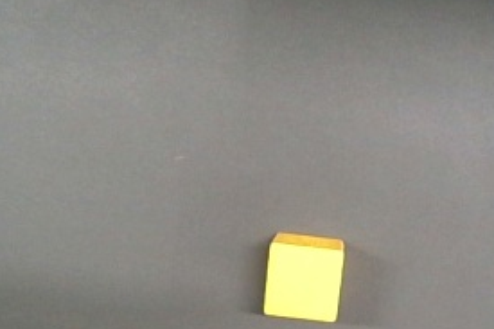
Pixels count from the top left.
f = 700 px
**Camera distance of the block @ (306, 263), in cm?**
46.6

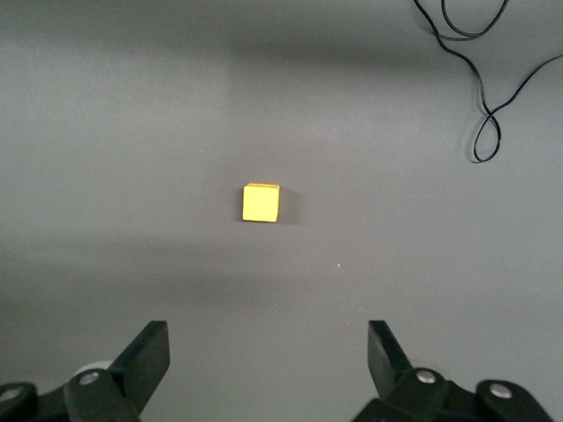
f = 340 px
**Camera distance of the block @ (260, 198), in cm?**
49.6

